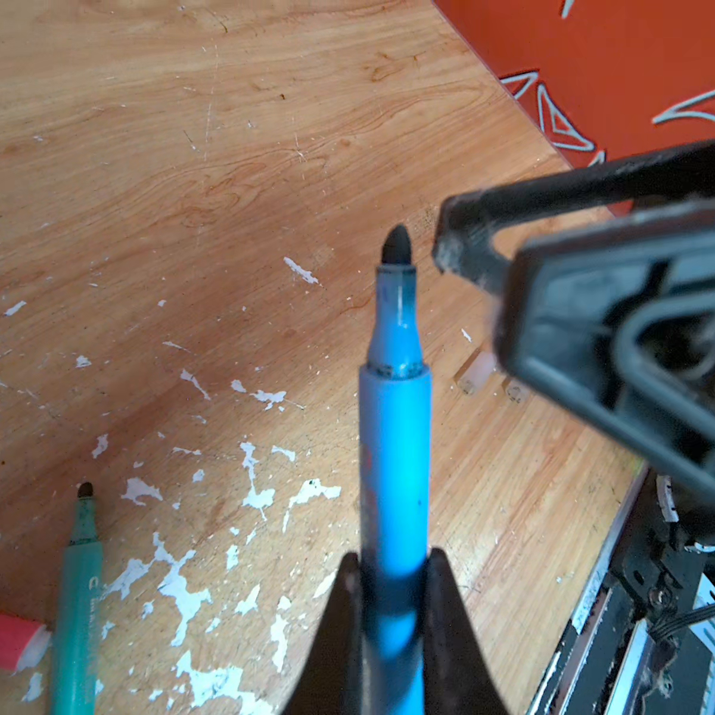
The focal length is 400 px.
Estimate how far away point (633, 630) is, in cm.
29.2
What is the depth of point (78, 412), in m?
0.21
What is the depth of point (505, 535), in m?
0.28
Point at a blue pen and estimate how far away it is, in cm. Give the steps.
Pixel: (395, 393)
Endpoints: (360, 470), (429, 470)
Size in the image = 429 − 360 = 69 px
True size ≈ 1.4 cm
Distance = focal length × true size / size in the image = 400 × 1.4 / 69 = 8.1 cm
